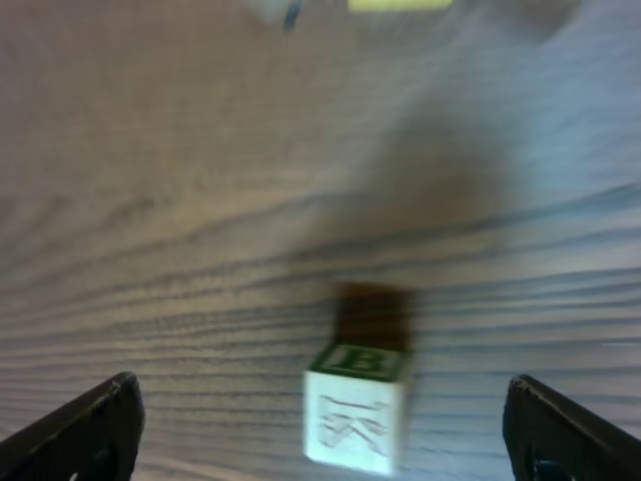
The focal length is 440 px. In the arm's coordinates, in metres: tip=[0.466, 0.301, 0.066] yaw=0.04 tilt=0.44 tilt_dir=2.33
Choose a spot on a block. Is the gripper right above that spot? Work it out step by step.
Block: pixel (358, 374)
Going straight down, the gripper lands at: (376, 315)
Gap right in the picture ≈ 0.000 m
Gap up in the picture ≈ -0.012 m
Picture right, in the arm's axes = (cos(yaw), sin(yaw)) = (cos(0.04), sin(0.04)) = (0.999, 0.040)
Picture up, in the arm's axes = (-sin(yaw), cos(yaw)) = (-0.040, 0.999)
Move = gap right × picture right + gap up × picture up = 0.000 × (0.999, 0.040) + (-0.012) × (-0.040, 0.999) = (0.000, -0.012) m
Goal = tip + move = (0.466, 0.301) + (0.000, -0.012) = (0.466, 0.289) m
Distance to move = √(0.000² + (-0.012)²) = 0.012 m
Lined up (within 0.02 m)? 0.012 < 0.02, so yes
